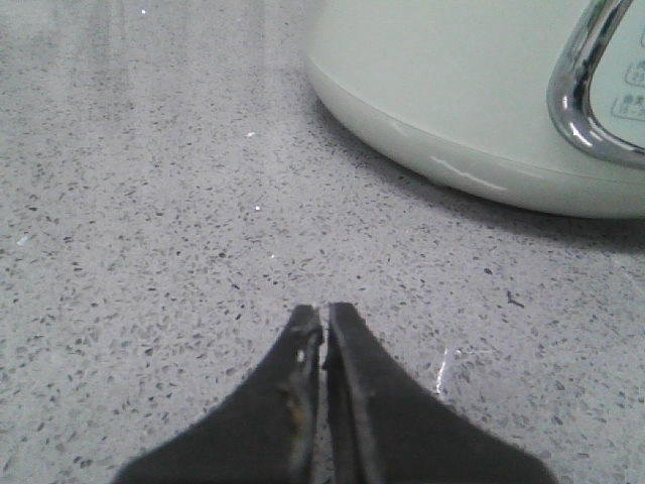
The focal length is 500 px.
What's the straight distance from the point at (363,73) over to the point at (312,282)? Answer in inches. Number only. Answer: 3.5
Report the depth value at the point at (330,239). Answer in inches. Number only. Answer: 8.2
Does the point at (312,282) lie farther from the camera than the point at (222,75)? Answer: Nope
